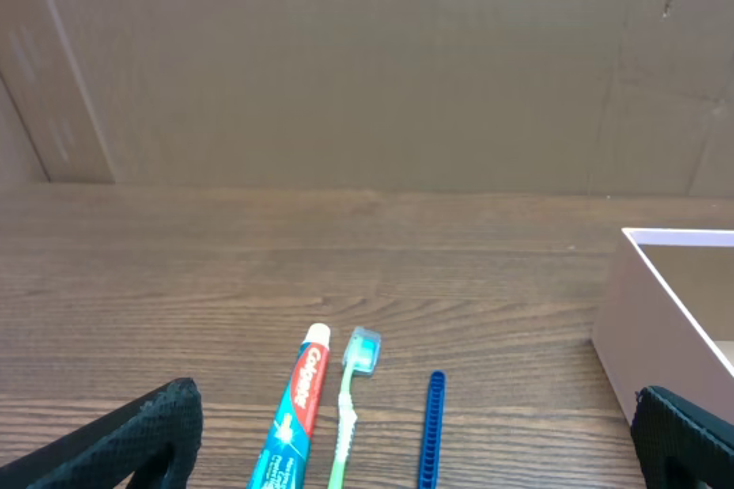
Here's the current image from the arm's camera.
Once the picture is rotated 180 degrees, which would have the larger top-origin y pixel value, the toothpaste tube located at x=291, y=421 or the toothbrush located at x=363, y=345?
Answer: The toothbrush.
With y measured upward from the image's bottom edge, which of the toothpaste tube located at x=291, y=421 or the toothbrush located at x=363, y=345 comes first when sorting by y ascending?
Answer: The toothpaste tube.
